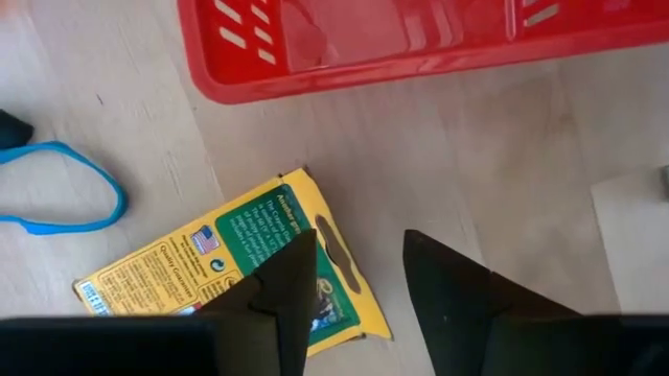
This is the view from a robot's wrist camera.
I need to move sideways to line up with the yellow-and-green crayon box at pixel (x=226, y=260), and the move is 5.2 centimeters left.
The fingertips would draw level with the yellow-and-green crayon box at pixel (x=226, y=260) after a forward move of 1.8 centimeters.
